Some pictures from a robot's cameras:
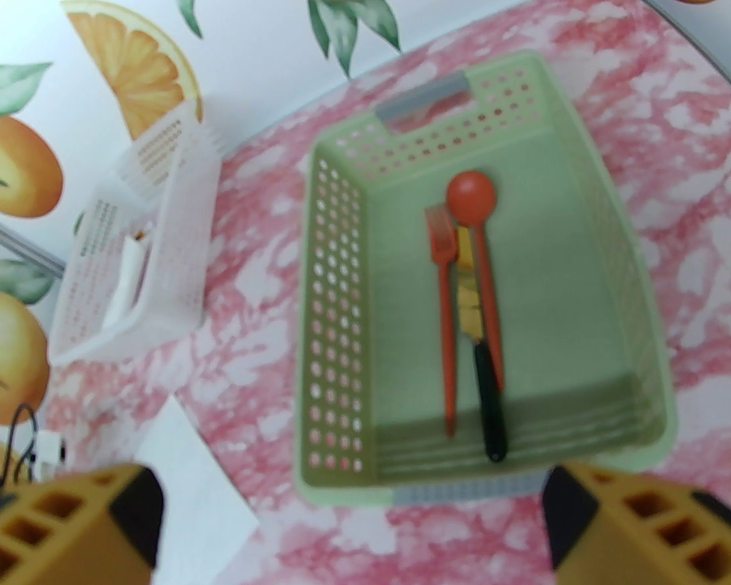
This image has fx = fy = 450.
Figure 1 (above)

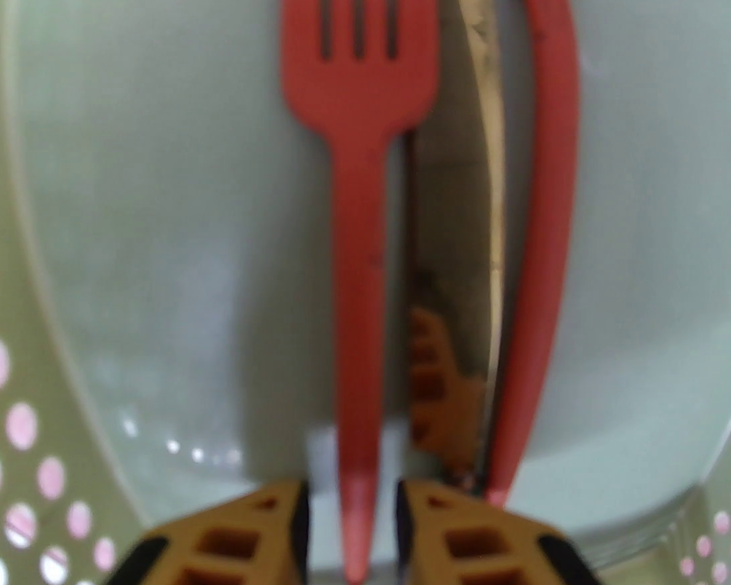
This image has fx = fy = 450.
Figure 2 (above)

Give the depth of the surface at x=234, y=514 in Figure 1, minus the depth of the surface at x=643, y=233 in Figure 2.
27.9 cm.
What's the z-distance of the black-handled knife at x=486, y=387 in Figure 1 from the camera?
Approximately 28.1 cm.
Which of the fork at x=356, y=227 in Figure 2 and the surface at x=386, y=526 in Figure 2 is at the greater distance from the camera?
The surface at x=386, y=526 in Figure 2.
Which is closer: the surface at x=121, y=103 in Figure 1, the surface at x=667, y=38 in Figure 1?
The surface at x=667, y=38 in Figure 1.
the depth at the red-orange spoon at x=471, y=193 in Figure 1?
Approximately 33.8 cm.
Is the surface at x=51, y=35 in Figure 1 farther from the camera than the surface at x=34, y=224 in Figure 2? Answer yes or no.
Yes.
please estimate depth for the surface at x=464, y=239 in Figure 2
Approximately 7.1 cm.
